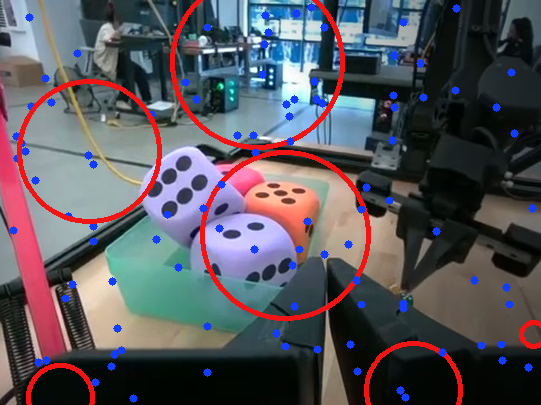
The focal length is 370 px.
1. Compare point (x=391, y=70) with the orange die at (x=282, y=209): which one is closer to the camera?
The nearer one is the orange die at (x=282, y=209).
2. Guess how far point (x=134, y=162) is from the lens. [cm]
About 304.1 cm.
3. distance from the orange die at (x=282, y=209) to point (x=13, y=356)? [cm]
Roughly 27.2 cm.
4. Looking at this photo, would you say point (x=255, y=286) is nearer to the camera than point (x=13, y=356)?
no
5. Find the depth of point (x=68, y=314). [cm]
Depth: 18.7 cm.
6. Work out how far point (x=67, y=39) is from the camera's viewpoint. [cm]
It's roughly 508.3 cm from the lens.
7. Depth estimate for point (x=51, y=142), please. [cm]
Its depth is about 346.2 cm.
